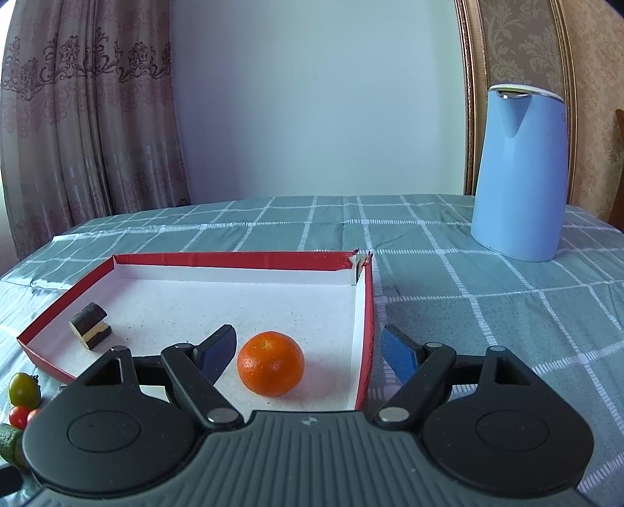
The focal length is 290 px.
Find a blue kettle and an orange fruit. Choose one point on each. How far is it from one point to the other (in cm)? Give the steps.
Blue kettle: pixel (523, 169), depth ~ 27.9 cm
Orange fruit: pixel (269, 363), depth ~ 16.7 cm
Difference in the image plane ~ 33.9 cm
Depth difference = 27.9 - 16.7 = 11.2 cm
Distance = sqrt(difference in the image plane**2 + depth difference**2) = sqrt(33.9**2 + 11.2**2) = 35.7 cm
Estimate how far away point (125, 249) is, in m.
0.430
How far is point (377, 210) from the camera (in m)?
0.502
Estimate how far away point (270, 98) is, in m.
1.002
